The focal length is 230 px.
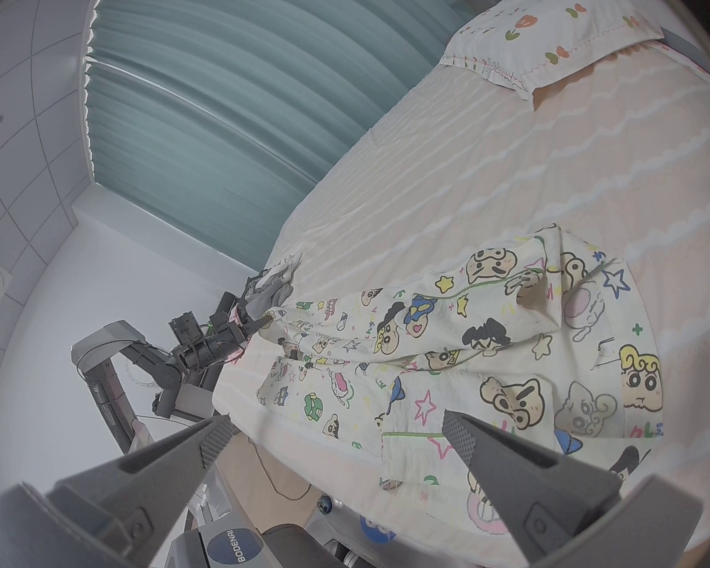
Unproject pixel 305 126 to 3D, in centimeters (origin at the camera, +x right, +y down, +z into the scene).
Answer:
(-30.8, -107.5, 136.5)

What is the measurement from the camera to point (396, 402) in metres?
0.187

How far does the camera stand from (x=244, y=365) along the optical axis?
2.547 feet

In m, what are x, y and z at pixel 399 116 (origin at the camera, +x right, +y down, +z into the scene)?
(0.189, -0.670, 0.806)

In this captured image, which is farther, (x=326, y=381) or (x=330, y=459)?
(x=326, y=381)

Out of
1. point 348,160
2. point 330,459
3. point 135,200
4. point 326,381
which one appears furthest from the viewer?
point 135,200

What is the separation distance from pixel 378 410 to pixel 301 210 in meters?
1.390

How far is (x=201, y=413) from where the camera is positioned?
1943 mm

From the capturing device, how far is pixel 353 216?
2.038 ft

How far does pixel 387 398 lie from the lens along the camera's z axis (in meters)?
0.208

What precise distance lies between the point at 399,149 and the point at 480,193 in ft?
1.366

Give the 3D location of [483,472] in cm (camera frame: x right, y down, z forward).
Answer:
(4.7, 6.4, 5.9)

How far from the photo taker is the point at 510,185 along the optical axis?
251mm

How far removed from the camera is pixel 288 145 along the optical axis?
1.485 m

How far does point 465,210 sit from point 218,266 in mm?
2905

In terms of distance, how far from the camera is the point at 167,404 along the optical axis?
5.490 ft

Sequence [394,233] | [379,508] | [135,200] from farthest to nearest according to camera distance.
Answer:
1. [135,200]
2. [394,233]
3. [379,508]

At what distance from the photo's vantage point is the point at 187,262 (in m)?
2.295

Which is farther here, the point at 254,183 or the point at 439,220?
the point at 254,183

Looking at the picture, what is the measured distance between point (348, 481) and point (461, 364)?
7.51 inches

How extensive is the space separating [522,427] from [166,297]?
2.971m

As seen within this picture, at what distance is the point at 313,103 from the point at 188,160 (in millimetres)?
1216

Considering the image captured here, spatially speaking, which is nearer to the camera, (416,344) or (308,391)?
(416,344)
